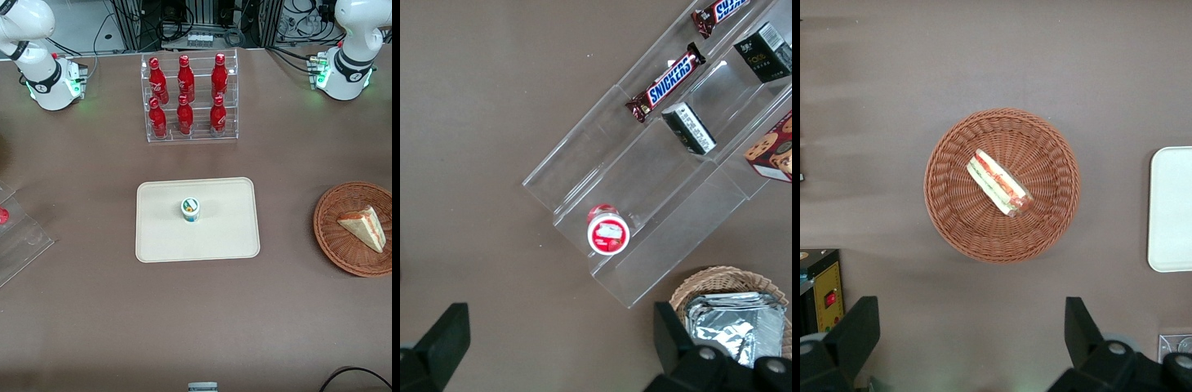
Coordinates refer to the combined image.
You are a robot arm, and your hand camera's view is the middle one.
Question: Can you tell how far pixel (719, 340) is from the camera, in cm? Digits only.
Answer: 58.2

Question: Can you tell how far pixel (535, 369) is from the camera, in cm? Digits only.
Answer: 63.0

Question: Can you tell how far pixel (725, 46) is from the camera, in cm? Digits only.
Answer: 53.5

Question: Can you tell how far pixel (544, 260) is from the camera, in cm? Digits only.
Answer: 59.1

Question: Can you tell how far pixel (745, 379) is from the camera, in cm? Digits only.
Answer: 9.3

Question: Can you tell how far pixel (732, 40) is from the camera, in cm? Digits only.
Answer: 53.1

